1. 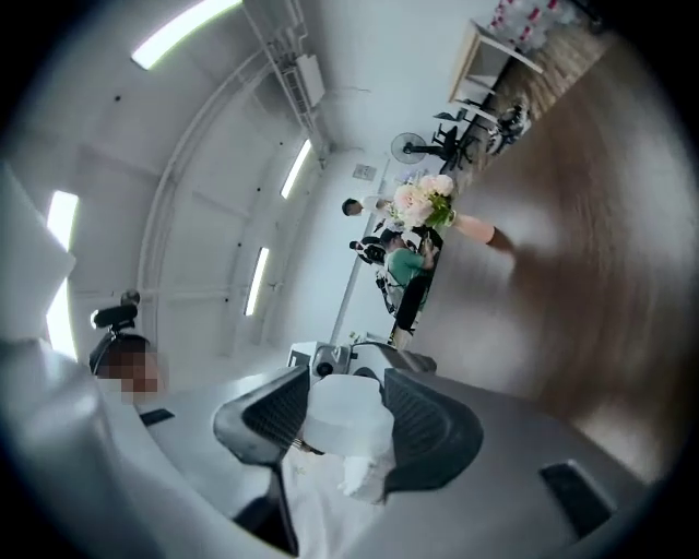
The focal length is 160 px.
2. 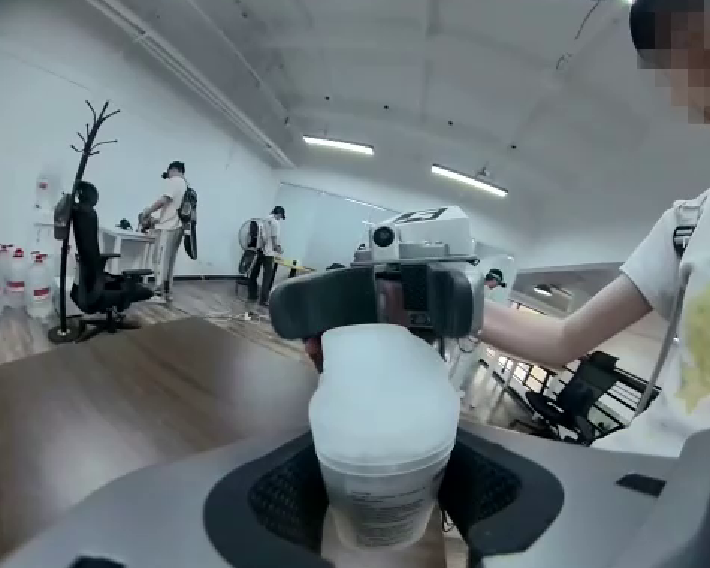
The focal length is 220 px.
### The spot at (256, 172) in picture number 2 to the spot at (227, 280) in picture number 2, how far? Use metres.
2.09

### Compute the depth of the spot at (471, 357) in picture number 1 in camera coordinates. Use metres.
0.30

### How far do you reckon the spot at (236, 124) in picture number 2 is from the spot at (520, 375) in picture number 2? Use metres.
5.98

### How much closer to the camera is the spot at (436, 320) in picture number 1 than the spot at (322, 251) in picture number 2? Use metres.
3.87

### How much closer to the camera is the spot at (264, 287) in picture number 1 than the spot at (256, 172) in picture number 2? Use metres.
0.60

